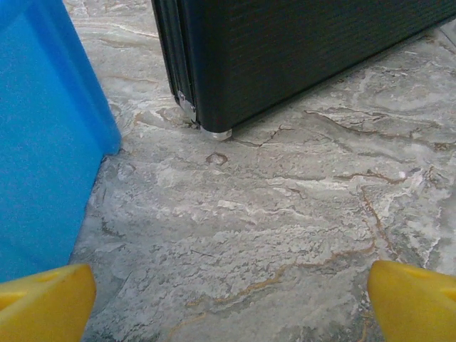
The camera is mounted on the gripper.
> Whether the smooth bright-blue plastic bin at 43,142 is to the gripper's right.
no
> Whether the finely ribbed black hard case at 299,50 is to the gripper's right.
yes
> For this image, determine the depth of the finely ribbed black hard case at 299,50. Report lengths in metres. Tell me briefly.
Maybe 0.167 m.
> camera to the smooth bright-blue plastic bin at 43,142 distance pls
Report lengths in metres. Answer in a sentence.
It's roughly 0.125 m from the lens.
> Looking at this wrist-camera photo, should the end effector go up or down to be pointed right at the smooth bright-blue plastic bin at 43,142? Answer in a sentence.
The answer is up.
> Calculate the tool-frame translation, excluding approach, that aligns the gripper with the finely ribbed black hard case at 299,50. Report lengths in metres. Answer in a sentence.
Move the gripper 0.042 m to the right and 0.067 m up.
